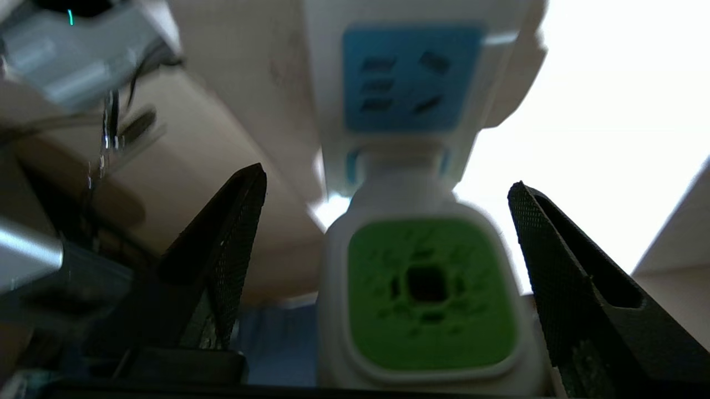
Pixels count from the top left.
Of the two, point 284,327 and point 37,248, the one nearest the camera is point 37,248.
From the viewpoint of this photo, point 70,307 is three hundred sixty-five millimetres away.
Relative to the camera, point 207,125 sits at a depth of one thousand eighty-seven millimetres.
